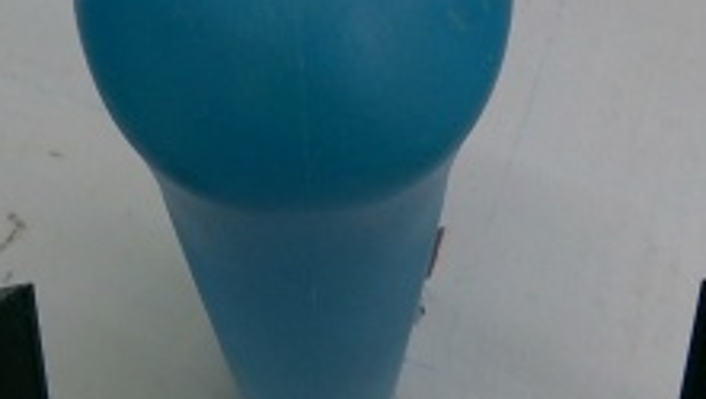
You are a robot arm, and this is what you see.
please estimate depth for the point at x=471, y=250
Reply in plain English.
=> That's 0.239 m.
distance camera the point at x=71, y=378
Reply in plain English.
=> The depth is 0.210 m.
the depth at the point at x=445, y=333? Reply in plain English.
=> Maybe 0.223 m.
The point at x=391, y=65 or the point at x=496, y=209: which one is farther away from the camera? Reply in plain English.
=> The point at x=496, y=209 is the farther one.
